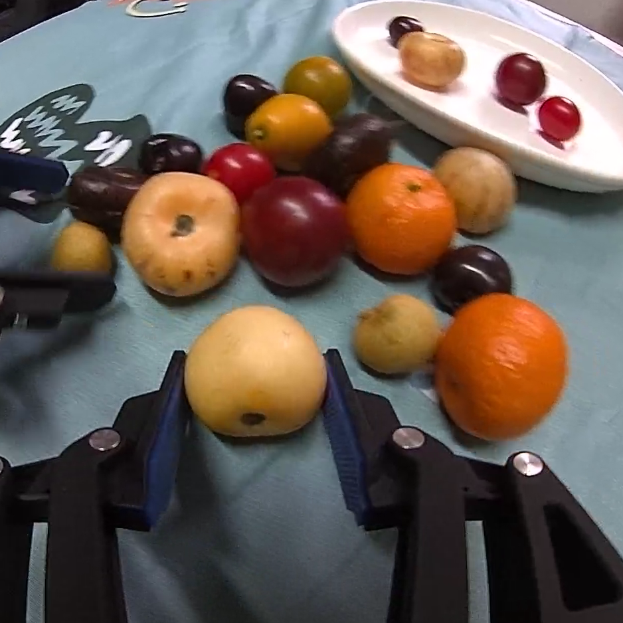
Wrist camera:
Which is safer from a crop that removes the top part of the photo, the orange @ <501, 353> or the apple @ <295, 228>? The orange.
Drag the orange @ <501, 353> horizontally toward the nearest side edge of the frame. Which of its sides is at the front, right or left? Right.
